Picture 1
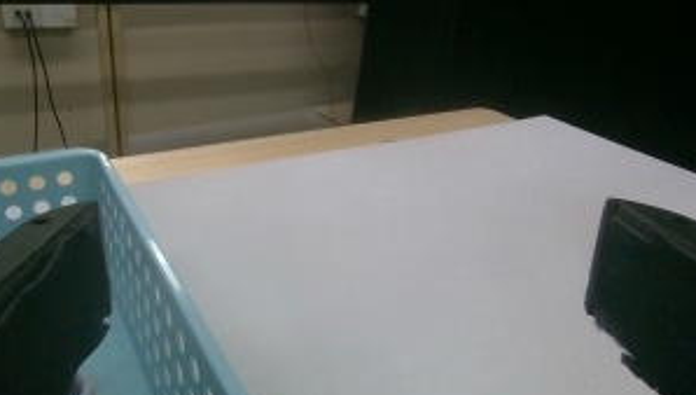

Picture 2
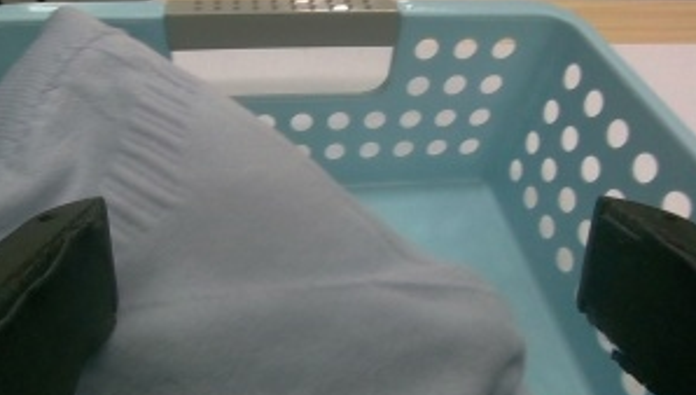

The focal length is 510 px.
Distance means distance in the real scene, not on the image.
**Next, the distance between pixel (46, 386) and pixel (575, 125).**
approx. 0.177 meters

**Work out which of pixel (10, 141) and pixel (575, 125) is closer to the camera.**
pixel (10, 141)

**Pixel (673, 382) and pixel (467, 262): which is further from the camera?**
pixel (467, 262)

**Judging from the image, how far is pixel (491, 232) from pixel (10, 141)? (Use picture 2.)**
approx. 0.181 meters

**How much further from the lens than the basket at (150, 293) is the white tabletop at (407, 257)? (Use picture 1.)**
approx. 0.171 meters

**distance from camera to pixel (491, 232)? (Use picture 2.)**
approx. 0.223 meters

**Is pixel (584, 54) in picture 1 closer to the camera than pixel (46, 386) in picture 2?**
nope

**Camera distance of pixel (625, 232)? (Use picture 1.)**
approx. 0.085 meters

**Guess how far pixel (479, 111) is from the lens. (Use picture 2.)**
approx. 0.213 meters

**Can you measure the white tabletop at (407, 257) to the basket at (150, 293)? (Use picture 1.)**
approx. 0.215 meters

